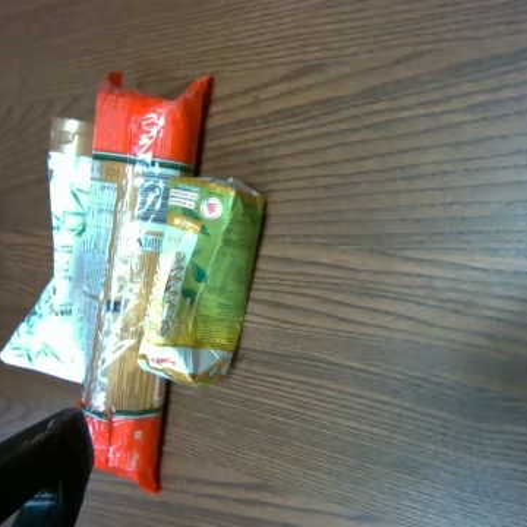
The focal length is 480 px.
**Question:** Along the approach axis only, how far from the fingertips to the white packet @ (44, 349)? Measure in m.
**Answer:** Roughly 0.249 meters.

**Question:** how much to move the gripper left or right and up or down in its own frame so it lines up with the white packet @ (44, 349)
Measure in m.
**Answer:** Left: 0.229 meters, down: 0.155 meters.

